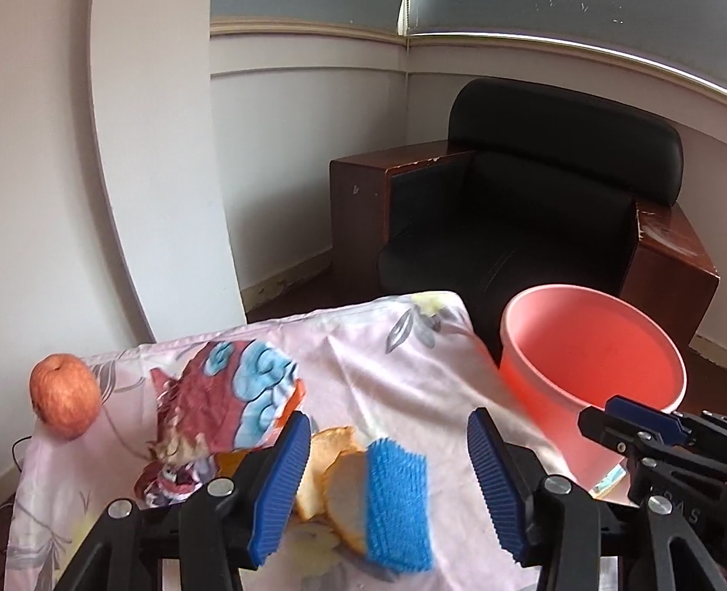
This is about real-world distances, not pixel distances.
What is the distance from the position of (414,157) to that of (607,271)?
1.982ft

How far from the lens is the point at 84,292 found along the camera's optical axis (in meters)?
0.705

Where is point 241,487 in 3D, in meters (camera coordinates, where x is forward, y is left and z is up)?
(0.076, 0.031, -0.046)

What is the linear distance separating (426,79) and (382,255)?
3.279 feet

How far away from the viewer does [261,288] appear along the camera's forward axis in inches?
50.90

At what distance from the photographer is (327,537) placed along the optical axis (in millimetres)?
208

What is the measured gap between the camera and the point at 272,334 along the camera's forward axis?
14.79 inches

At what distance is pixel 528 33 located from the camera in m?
0.970

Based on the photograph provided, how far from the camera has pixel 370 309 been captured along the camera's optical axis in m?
0.398

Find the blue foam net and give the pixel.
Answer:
[397, 506]

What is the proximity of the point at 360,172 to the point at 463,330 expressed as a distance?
1.866 ft

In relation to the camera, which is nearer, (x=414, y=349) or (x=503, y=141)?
(x=414, y=349)

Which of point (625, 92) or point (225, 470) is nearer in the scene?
point (225, 470)

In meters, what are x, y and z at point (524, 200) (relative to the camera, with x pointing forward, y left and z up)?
(1.009, -0.488, 0.300)

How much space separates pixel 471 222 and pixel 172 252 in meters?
0.811

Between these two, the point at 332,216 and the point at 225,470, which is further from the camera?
the point at 332,216

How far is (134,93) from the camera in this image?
1.787ft

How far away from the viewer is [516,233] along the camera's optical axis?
3.180 feet

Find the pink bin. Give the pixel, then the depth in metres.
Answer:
[591, 380], 0.427 metres
